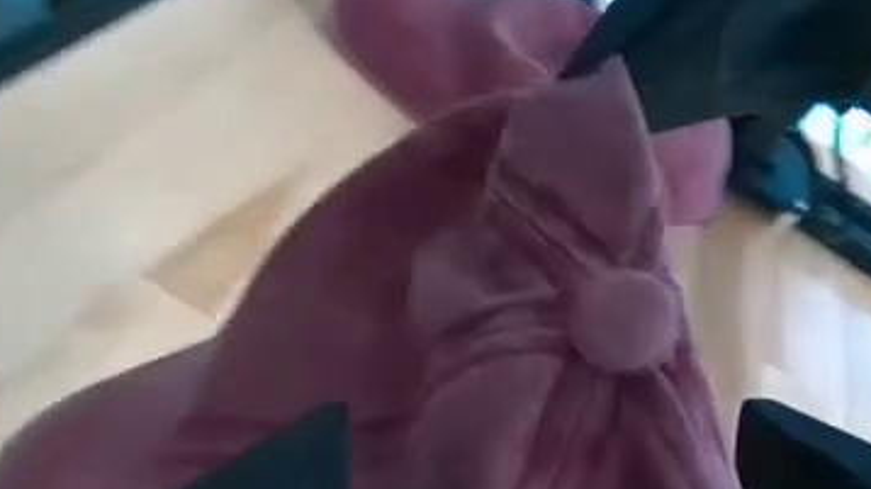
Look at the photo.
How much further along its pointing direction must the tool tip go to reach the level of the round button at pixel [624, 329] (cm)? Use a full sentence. The remaining forward travel before the fingers are even with the round button at pixel [624, 329] is 2.1 centimetres.
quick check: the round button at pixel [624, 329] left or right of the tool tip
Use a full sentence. Compared with the jaws, the round button at pixel [624, 329] is off to the right.
